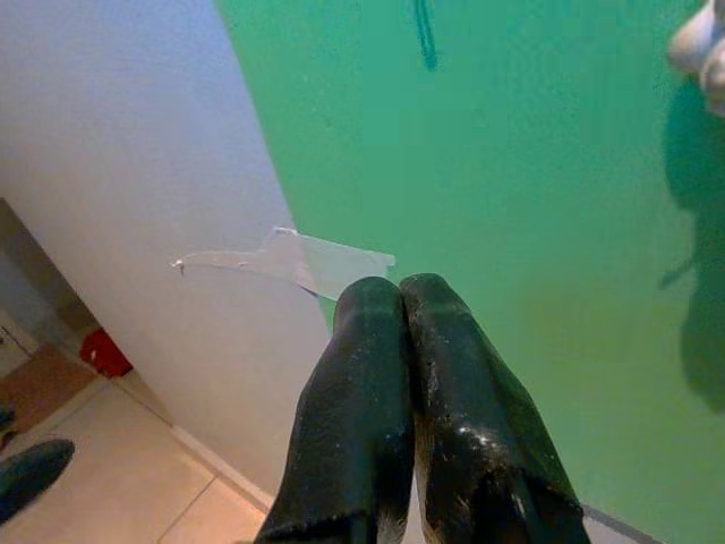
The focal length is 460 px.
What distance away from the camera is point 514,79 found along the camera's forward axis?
0.129 m

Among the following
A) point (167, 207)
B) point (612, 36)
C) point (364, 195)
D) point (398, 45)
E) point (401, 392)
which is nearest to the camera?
point (401, 392)

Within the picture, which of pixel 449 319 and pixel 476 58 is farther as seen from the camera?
pixel 476 58

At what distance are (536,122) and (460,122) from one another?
0.025 metres

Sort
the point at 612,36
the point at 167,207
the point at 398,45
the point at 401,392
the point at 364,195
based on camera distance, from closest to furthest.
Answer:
1. the point at 401,392
2. the point at 612,36
3. the point at 398,45
4. the point at 364,195
5. the point at 167,207

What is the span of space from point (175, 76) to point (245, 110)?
0.196 ft

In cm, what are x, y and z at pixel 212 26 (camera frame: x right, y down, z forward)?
(-6.6, -10.6, 20.2)

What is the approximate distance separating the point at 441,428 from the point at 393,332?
1.8 cm

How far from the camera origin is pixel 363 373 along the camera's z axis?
6.4 cm

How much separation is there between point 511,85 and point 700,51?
0.046 metres

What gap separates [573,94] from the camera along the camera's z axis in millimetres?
122

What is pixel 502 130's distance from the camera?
0.461ft

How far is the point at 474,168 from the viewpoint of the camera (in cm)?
15.5

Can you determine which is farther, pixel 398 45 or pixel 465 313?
pixel 398 45

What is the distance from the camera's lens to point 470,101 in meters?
0.142

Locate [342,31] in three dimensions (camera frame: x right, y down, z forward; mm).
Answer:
(-7, -80, 156)

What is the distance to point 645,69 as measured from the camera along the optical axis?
0.108m

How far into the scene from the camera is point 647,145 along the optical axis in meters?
0.117

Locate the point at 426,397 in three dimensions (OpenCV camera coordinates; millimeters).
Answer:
(9, 19, 65)

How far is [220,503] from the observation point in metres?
0.958

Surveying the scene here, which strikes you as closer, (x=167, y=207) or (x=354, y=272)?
(x=354, y=272)

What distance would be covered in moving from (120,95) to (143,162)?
5.3 centimetres

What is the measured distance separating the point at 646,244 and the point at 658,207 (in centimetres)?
1.2
